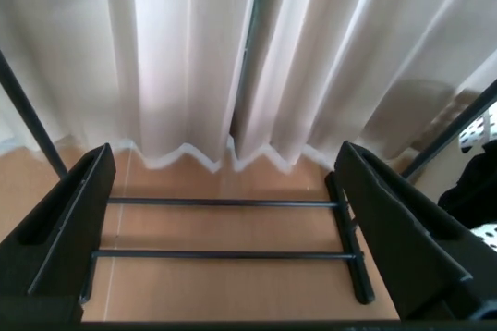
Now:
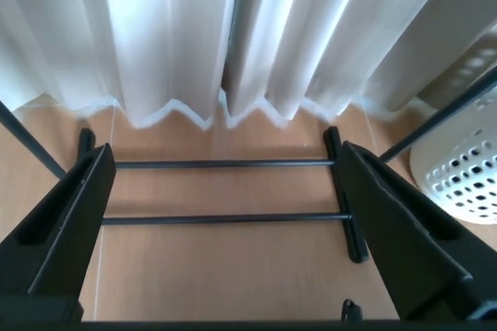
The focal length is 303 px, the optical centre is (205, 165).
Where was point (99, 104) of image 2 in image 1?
[117, 146]
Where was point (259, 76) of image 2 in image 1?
[264, 122]
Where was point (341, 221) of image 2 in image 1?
[345, 261]
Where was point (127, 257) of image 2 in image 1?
[135, 290]
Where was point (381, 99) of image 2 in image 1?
[378, 147]
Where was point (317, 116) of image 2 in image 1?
[318, 162]
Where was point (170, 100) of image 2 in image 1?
[182, 144]
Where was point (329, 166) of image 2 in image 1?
[331, 208]
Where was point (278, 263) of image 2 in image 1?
[284, 302]
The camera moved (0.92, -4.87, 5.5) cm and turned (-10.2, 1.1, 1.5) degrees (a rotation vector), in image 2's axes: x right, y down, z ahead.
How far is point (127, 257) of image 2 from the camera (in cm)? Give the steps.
Same point in image 1: (135, 290)
Lens distortion: small
Corrected for the turn = (135, 290) rotated by (10.2, -1.1, -1.5) degrees = (135, 233)
Shift in y = 233 - 257 = -24 px
Pixels from centre = 233 - 165 = 68 px
Depth = (focal length * move down - pixels from centre * move ahead) / shift = (303 * (-4.87) - 68 * 5.5) / (-24) = (-1475.61 - 374) / (-24) = -1849.61 / (-24) = 77.1 cm
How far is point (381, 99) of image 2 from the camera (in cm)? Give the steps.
Same point in image 1: (378, 147)
Lens distortion: small
Corrected for the turn = (378, 147) rotated by (10.2, -1.1, -1.5) degrees = (374, 88)
Shift in y = 88 - 99 = -11 px
Pixels from centre = 88 - 165 = -77 px
Depth = (focal length * move down - pixels from centre * move ahead) / shift = (303 * (-4.87) - (-77) * 5.5) / (-11) = (-1475.61 - (-423.5)) / (-11) = -1052.11 / (-11) = 95.6 cm
